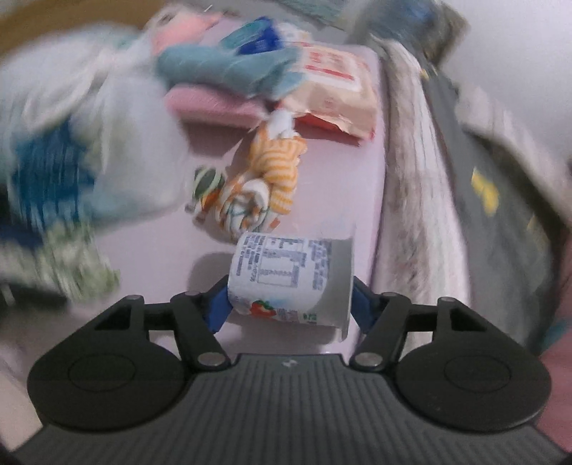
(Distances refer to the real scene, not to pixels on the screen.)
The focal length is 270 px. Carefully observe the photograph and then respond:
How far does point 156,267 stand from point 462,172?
12.06 inches

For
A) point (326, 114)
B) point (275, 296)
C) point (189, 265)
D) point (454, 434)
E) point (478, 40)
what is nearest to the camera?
point (454, 434)

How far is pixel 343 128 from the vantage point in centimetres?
24.3

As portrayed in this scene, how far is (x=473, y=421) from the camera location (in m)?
0.03

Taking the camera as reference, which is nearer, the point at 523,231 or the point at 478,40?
the point at 523,231

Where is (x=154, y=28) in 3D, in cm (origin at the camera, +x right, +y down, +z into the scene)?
(-17.0, -25.1, 23.0)

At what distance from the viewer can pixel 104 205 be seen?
0.477 feet

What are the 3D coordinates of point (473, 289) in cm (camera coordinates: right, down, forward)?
(15.0, 4.9, 18.2)

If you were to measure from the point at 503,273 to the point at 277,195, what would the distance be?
234 mm

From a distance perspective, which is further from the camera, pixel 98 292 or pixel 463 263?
pixel 463 263

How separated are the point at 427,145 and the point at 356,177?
0.11 m

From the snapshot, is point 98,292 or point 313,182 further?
point 313,182

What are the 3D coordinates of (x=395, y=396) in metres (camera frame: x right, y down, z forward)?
(0.021, 0.034, 0.045)

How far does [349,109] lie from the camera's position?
23.8 centimetres

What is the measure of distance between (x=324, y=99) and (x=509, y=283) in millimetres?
264

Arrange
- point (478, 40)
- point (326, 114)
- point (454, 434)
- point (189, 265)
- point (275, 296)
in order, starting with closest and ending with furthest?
point (454, 434), point (275, 296), point (189, 265), point (326, 114), point (478, 40)

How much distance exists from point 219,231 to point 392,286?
13.6cm

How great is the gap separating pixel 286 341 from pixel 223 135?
18.2 centimetres

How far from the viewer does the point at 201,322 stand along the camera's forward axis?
0.08 meters

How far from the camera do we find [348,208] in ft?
0.72

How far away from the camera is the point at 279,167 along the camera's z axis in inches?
6.71

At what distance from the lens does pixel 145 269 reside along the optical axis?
159 millimetres

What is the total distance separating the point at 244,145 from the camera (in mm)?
232
